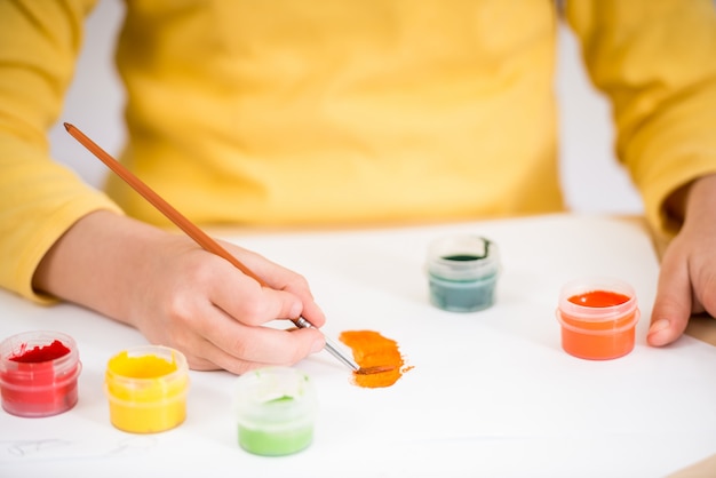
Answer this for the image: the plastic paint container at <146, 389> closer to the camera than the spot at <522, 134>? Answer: yes
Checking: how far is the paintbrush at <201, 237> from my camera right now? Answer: 63.6cm
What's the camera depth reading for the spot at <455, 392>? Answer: 61.7cm
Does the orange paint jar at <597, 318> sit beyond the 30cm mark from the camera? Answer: yes
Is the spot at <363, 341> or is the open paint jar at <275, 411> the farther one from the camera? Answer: the spot at <363, 341>
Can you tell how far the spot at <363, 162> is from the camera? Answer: 81.5cm
